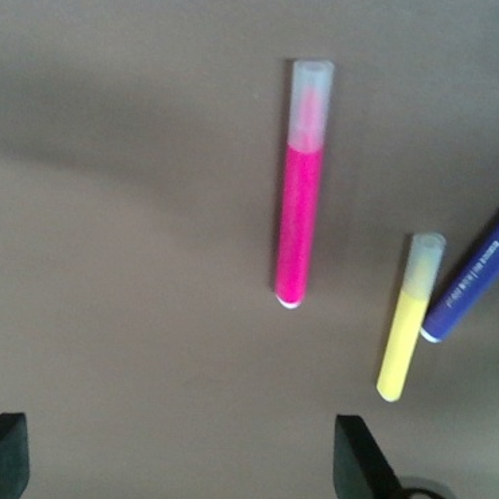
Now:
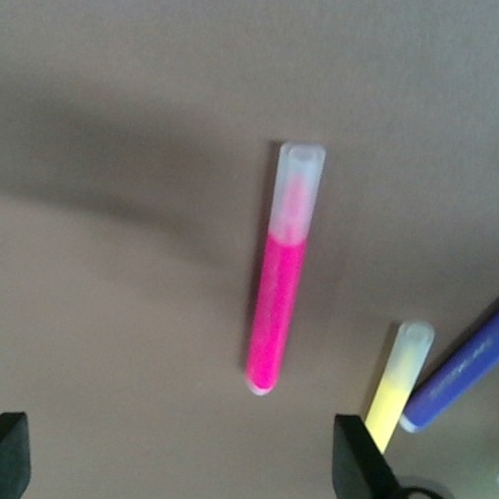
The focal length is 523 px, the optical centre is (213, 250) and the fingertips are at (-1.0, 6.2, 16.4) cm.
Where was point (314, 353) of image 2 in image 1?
[337, 263]
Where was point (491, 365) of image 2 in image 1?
out of view
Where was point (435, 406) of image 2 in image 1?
[452, 316]
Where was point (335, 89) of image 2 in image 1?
[337, 7]
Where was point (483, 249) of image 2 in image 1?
[485, 153]
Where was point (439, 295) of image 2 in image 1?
[448, 199]
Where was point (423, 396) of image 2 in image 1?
[440, 305]
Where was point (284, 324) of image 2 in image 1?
[307, 235]
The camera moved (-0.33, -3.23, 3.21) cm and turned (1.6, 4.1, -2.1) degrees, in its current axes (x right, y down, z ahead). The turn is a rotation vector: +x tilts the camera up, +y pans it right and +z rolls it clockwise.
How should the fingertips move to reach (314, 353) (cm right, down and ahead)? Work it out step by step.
Match in image 1: (337, 263)
Lens distortion: small
With the camera's turn undone = (337, 263) rotated by (-1.6, -4.1, 2.1) degrees = (297, 281)
Parallax in y = 281 - 353 = -72 px
Pixels from centre = 281 - 250 = 31 px
Depth = (focal length · move down - pixels from centre · move ahead) / parallax = (523 · (-3.23) - 31 · 3.21) / (-72) = (-1689.29 - 99.51) / (-72) = -1788.8 / (-72) = 24.8 cm
Right of the camera = (x - centre x) · depth / focal length = (314 - 213) · 24.8 / 523 = 4.8 cm
Down from the camera = (y - centre y) · depth / focal length = (353 - 250) · 24.8 / 523 = 4.9 cm
From the fingertips = (right, down, depth) - fingertips = (4.8, 4.9, 24.8) - (-1.0, 6.2, 16.4) = (5.8, -1.3, 8.4) cm
If I closed now, would that point be between the fingertips? no
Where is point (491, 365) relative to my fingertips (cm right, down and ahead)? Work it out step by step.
Match in image 1: out of view, so can't triangulate
Depth ≈ 23.9 cm
Right of the camera = (x - centre x) · depth / focal length = (491 - 213) · 23.9 / 523 = 12.7 cm
Down from the camera = (y - centre y) · depth / focal length = (365 - 250) · 23.9 / 523 = 5.3 cm
From the fingertips = (right, down, depth) - fingertips = (12.7, 5.3, 23.9) - (-1.0, 6.2, 16.4) = (13.7, -0.9, 7.5) cm
If I closed now, would that point be between the fingertips? no
